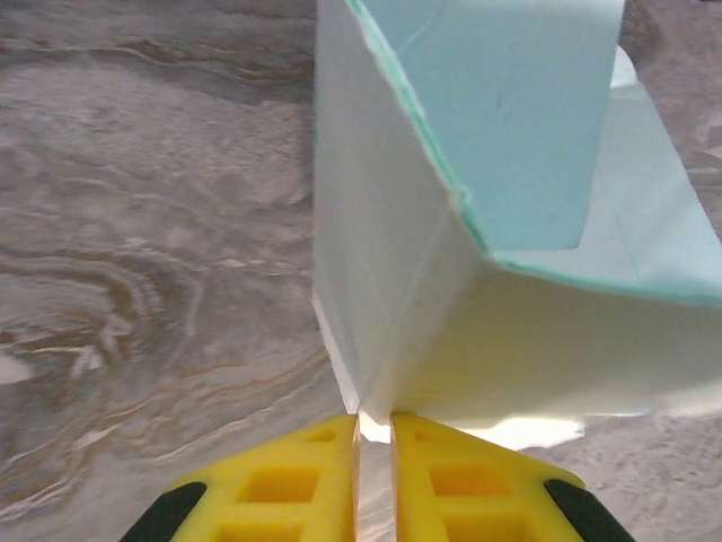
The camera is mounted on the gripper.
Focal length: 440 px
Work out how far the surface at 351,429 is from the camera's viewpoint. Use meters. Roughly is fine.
roughly 0.08 meters
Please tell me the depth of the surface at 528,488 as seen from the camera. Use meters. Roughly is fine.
roughly 0.06 meters
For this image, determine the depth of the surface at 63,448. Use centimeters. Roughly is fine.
roughly 12 centimeters
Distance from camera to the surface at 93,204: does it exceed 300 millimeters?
nope
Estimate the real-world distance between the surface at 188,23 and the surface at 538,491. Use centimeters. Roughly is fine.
roughly 25 centimeters
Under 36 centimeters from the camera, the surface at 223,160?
yep
